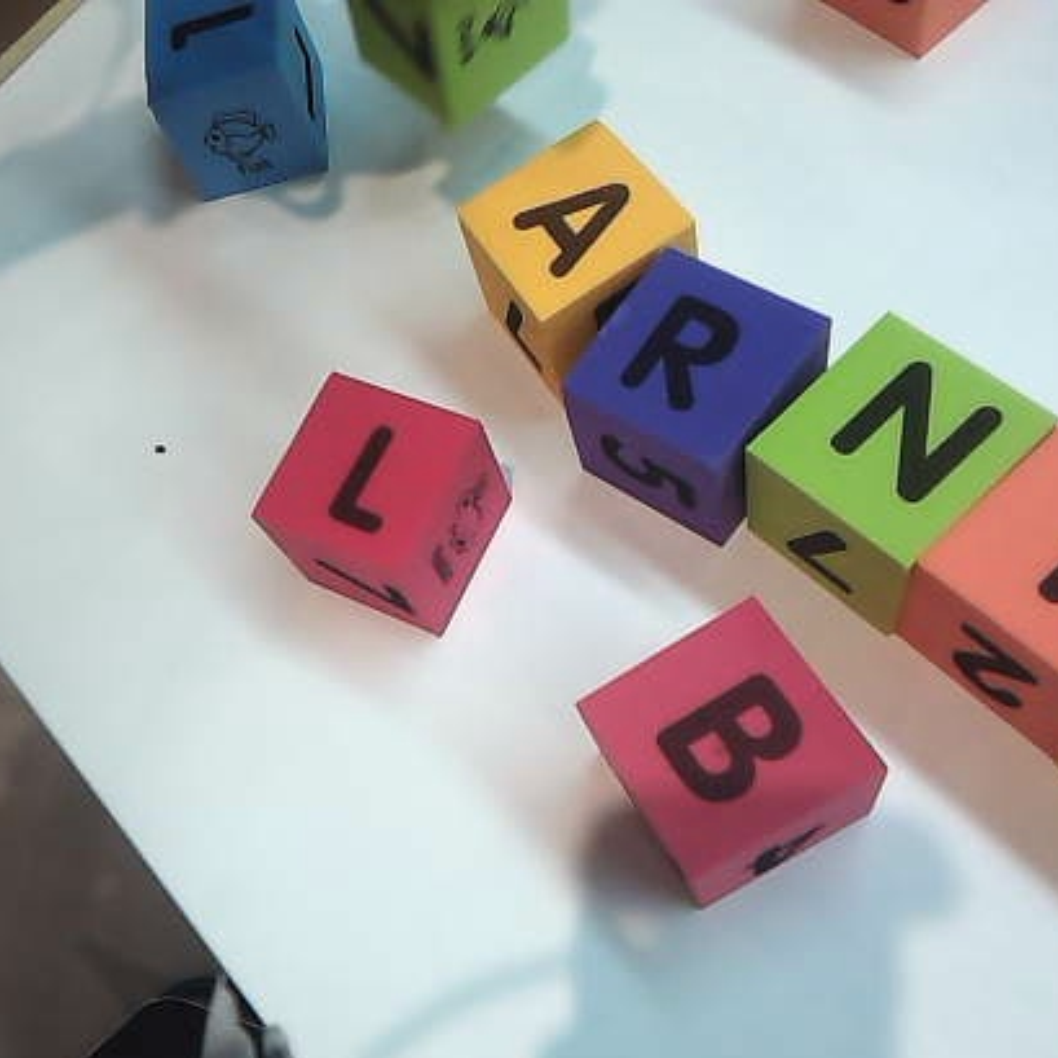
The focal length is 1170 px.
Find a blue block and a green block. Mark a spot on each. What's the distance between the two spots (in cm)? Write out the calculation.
Blue block: at (702, 355), depth ≈ 31.0 cm
Green block: at (893, 446), depth ≈ 28.7 cm
Offset in the image plane ≈ 4.8 cm
Depth offset = 31.0 - 28.7 = 2.3 cm
Distance = √(offset in the image plane² + depth offset²) = √(4.8² + 2.3²) = 5.3 cm
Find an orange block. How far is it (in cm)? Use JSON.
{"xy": [1041, 601], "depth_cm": 26.5}
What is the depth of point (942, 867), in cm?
29.8
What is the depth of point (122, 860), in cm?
122.2
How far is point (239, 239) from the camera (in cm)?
43.9
